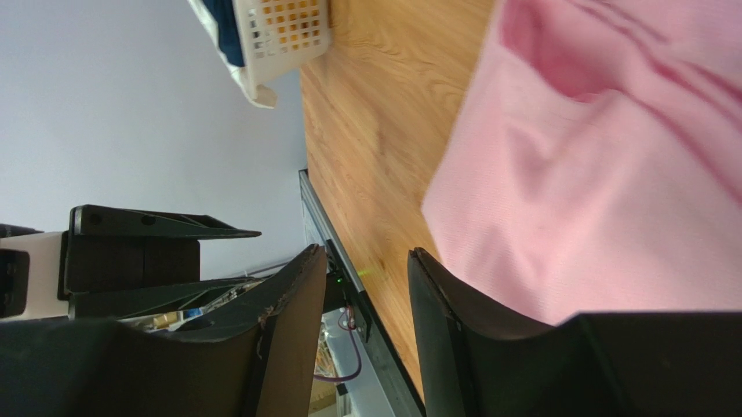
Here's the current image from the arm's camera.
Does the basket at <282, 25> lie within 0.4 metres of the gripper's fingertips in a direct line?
Yes
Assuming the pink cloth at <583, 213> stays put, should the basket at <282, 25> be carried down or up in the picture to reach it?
Down
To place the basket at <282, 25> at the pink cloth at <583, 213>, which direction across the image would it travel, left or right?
Right
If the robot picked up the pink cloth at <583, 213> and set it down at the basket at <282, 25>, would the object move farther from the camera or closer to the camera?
Farther
